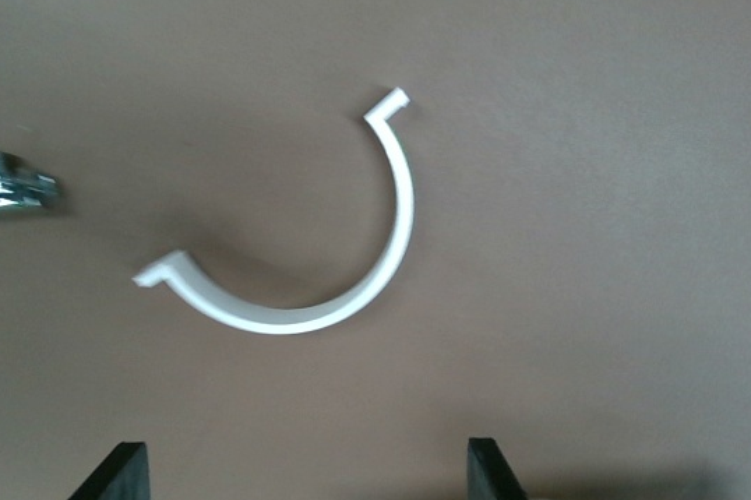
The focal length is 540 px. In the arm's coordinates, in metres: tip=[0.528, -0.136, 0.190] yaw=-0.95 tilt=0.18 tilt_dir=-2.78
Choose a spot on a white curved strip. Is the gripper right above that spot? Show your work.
White curved strip: at (365, 289)
Where the gripper would land: (341, 270)
Gap right in the picture ≈ 0.016 m
Gap up in the picture ≈ -0.007 m
Picture right, in the arm's axes = (cos(yaw), sin(yaw)) = (cos(-0.95), sin(-0.95)) = (0.582, -0.813)
Picture up, in the arm's axes = (-sin(yaw), cos(yaw)) = (0.813, 0.582)
Move = gap right × picture right + gap up × picture up = 0.016 × (0.582, -0.813) + (-0.007) × (0.813, 0.582) = (0.004, -0.017) m
New position = tip + move = (0.528, -0.136) + (0.004, -0.017) = (0.532, -0.153) m
Distance to move = √(0.004² + (-0.017)²) = 0.017 m
Lined up (within 0.02 m)? 0.017 < 0.02, so yes
